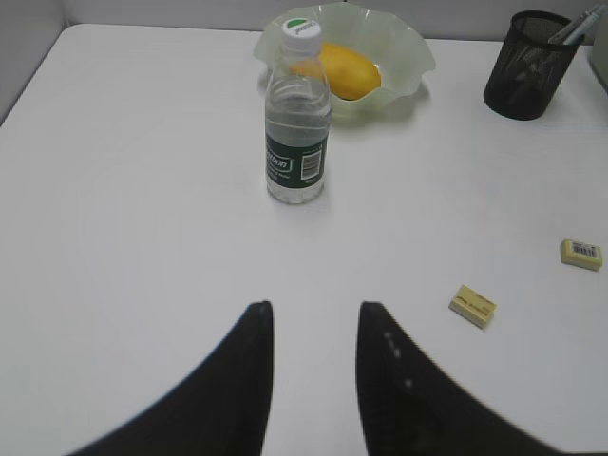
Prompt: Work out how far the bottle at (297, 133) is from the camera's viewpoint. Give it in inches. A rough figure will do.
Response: Around 16 in.

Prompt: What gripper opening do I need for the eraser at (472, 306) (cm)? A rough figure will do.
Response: About 2 cm across.

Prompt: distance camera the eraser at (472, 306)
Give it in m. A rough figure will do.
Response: The depth is 0.39 m.

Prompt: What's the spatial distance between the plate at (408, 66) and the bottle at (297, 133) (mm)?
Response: That's roughly 274 mm.

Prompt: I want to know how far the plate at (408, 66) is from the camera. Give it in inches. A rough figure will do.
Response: 24 in, roughly.

